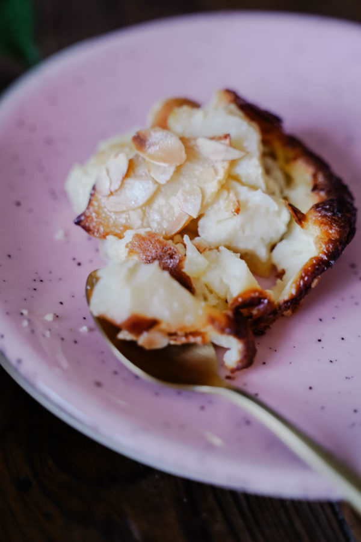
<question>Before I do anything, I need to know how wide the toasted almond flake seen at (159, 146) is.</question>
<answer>Something like 0.9 centimeters.</answer>
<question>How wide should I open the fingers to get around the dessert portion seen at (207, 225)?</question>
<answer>About 7.0 centimeters, judging by the image.</answer>
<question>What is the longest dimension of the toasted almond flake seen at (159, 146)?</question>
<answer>Approximately 1.5 centimeters.</answer>
